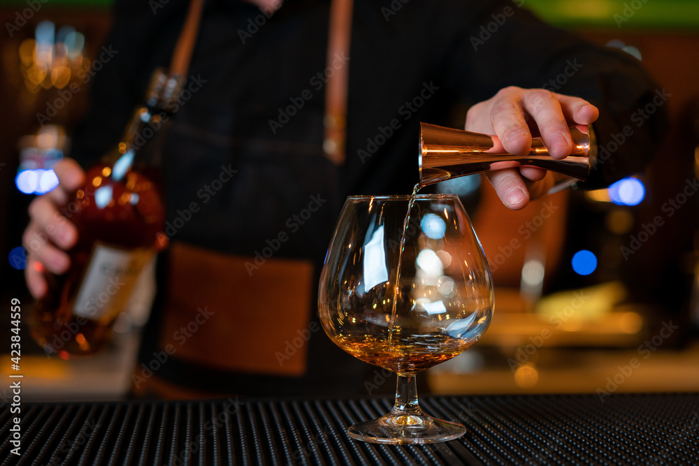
The maximum extent of the copper jigger is roughly four inches.
Measured from the camera, the closer of the bottle of cognac near (110, 233) and the copper jigger is the copper jigger.
